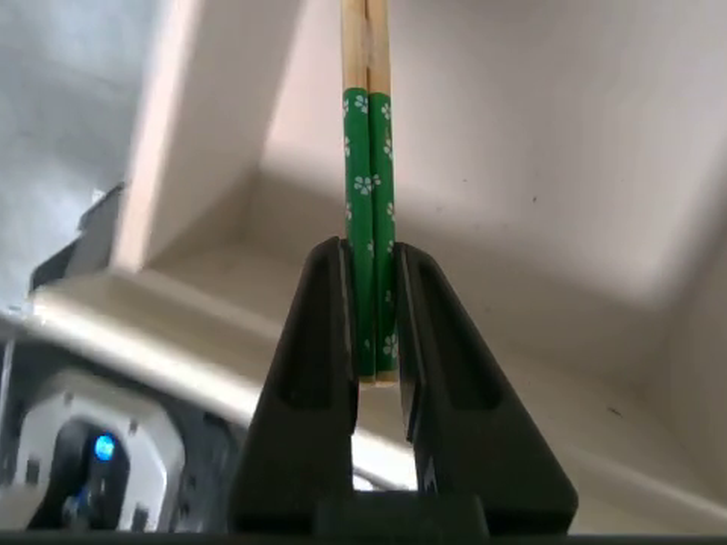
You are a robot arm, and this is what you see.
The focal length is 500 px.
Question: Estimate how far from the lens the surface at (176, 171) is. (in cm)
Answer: Roughly 26.7 cm from the viewpoint.

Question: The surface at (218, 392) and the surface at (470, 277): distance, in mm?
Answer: Estimated: 217 mm.

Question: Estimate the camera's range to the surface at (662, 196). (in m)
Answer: 0.343 m.

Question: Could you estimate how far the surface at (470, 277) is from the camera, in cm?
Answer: 38.2 cm.

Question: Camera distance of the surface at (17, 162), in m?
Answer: Somewhere near 0.824 m.

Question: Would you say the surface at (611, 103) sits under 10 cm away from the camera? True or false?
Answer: False.

